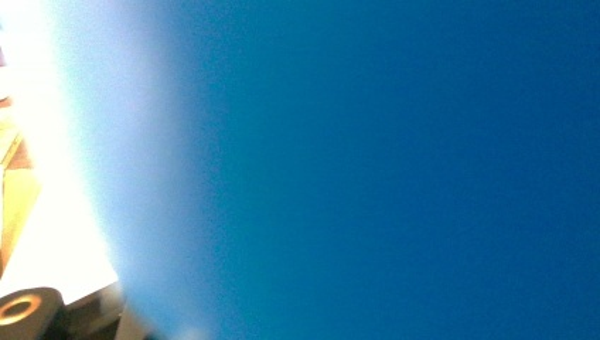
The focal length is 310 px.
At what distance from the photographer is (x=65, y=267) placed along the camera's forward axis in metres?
0.17

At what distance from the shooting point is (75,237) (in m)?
0.18

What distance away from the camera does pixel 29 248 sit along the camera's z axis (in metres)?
0.18

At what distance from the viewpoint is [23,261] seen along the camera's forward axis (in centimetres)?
17.4

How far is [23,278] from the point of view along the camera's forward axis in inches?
6.57
